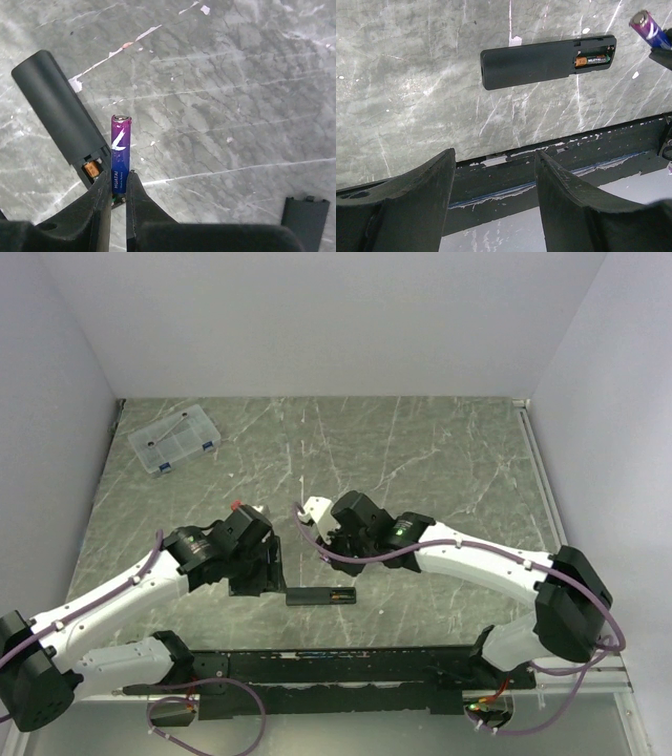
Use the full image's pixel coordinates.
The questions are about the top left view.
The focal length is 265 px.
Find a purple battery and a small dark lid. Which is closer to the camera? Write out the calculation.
Purple battery: at (121, 155), depth ≈ 13.9 cm
Small dark lid: at (306, 221), depth ≈ 24.4 cm
Depths: 13.9 < 24.4
Answer: purple battery
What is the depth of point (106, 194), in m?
0.108
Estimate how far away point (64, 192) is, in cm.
25.2
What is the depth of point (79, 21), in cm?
21.9
